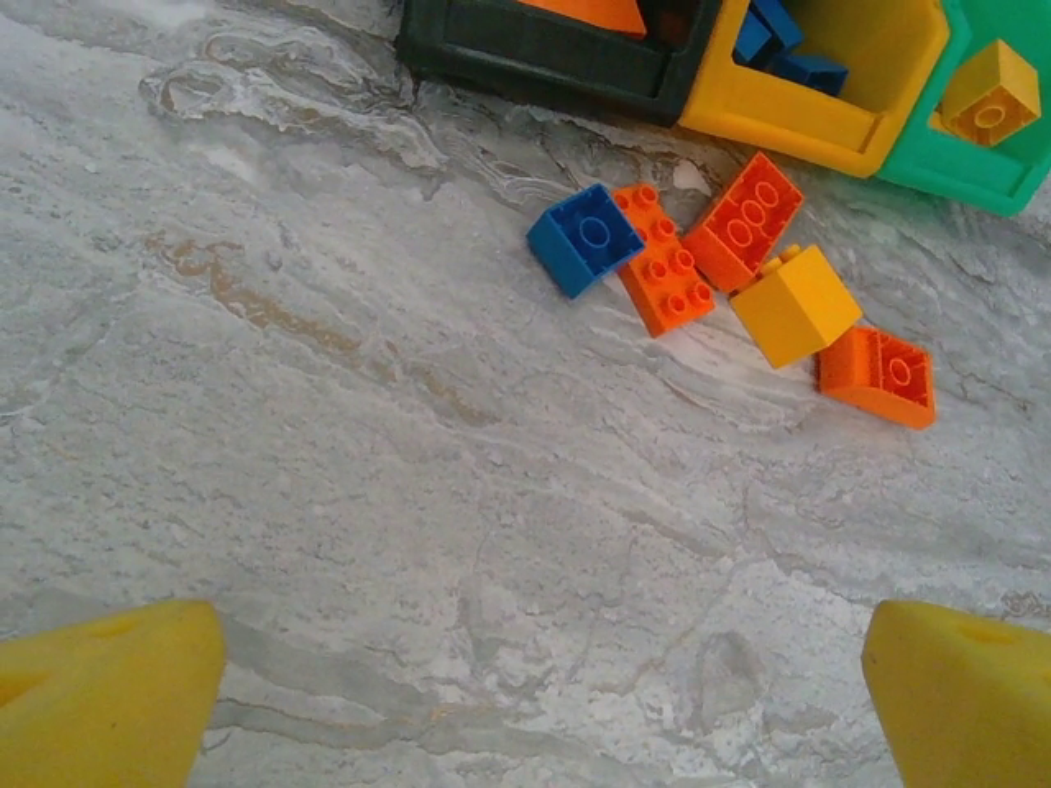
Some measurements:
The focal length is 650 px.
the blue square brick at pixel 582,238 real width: 37mm
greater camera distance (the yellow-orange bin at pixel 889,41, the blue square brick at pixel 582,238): The yellow-orange bin
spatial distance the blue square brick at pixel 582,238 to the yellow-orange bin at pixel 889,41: 200mm
